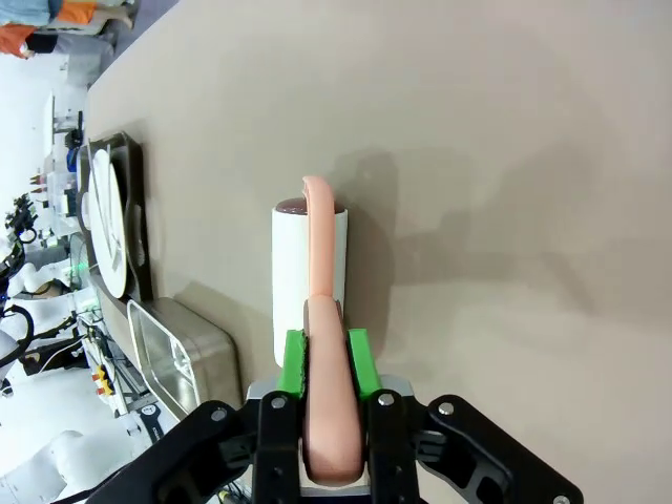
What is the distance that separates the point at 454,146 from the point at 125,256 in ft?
1.646

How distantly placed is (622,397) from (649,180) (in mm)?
100

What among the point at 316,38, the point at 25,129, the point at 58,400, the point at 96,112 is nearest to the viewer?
the point at 316,38

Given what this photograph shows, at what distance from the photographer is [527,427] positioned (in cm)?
17.3

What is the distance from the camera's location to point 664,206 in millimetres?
114

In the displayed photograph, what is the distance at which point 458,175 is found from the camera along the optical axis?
0.179m

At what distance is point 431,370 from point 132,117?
1.680ft

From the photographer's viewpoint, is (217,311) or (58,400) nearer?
(217,311)

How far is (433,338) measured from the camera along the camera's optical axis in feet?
0.677

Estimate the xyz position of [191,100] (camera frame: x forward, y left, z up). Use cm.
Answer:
(34.0, 14.6, 15.9)

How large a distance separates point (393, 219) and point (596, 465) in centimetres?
18.0

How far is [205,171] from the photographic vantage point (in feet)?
1.120

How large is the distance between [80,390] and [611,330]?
5332 mm

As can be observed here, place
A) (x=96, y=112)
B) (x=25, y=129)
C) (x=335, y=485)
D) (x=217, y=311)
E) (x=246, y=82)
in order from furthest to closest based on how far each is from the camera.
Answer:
(x=25, y=129) → (x=96, y=112) → (x=217, y=311) → (x=246, y=82) → (x=335, y=485)

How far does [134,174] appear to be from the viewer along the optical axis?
0.449 metres

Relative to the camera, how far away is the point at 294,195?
0.858 feet

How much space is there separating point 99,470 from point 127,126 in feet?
2.289

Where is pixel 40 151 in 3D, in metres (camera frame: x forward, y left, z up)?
(3.280, 3.392, 1.220)

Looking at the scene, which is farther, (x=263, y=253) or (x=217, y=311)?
(x=217, y=311)

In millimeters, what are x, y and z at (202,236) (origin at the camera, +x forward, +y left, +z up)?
(367, 136, 22)

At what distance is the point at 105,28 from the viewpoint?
3453 millimetres

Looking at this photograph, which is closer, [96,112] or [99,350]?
[96,112]

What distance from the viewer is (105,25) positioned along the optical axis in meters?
3.421
